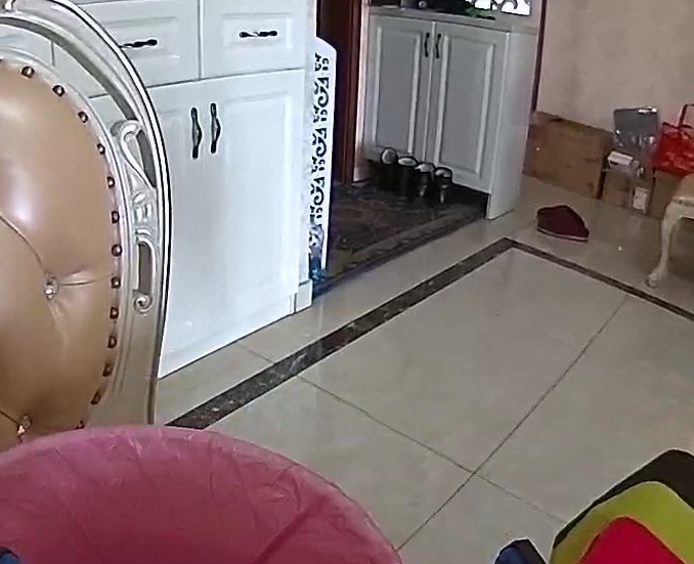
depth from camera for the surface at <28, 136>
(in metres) Depth: 0.5 m.
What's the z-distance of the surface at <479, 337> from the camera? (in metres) Its depth is about 2.0 m.
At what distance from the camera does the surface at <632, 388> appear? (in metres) 1.8 m from the camera.
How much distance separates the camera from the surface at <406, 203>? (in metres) About 3.2 m.
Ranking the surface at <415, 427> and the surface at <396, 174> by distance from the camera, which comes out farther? The more distant is the surface at <396, 174>.
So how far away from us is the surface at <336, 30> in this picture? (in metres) Approximately 3.1 m.
